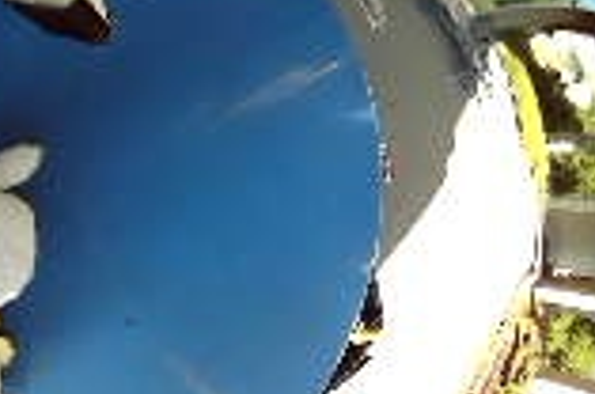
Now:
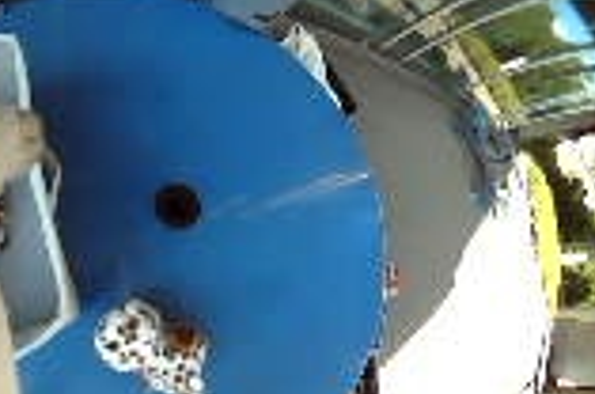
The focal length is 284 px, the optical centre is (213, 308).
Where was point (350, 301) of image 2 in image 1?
[329, 186]
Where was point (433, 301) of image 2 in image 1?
[428, 191]
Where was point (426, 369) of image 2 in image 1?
[427, 266]
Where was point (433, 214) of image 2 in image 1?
[416, 94]
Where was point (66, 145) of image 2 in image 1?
out of view
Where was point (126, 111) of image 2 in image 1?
out of view
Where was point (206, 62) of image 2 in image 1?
out of view
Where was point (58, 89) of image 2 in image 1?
out of view
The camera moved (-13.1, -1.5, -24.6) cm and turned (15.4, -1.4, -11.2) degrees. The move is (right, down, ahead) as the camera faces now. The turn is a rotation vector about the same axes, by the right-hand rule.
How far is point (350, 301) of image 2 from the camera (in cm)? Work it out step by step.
In image 1: (329, 186)
Lens distortion: too large to triangulate
Depth ~ 58.1 cm
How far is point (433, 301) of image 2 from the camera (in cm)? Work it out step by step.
In image 1: (428, 191)
Lens distortion: too large to triangulate
Depth ~ 215.7 cm
